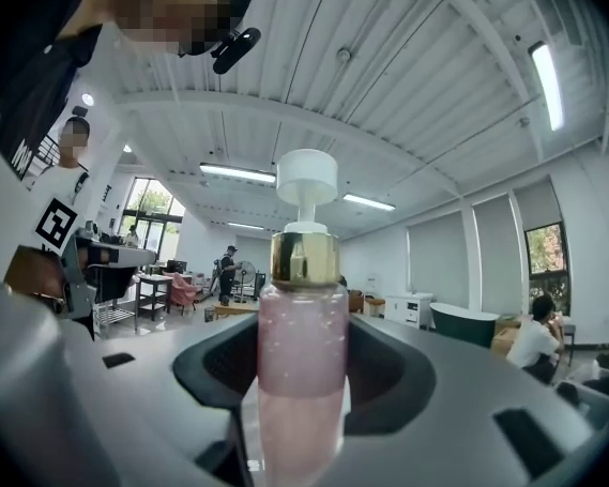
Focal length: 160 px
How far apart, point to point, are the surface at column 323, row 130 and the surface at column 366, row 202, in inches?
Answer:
67.3 inches
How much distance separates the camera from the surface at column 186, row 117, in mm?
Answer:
1442 millimeters
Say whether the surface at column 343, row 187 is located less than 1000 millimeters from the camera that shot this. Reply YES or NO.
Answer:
NO
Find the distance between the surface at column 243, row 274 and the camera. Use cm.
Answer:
539.7 centimeters
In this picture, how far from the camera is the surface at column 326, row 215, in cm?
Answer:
464.6 centimeters
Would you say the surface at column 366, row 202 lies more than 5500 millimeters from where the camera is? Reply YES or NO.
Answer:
NO
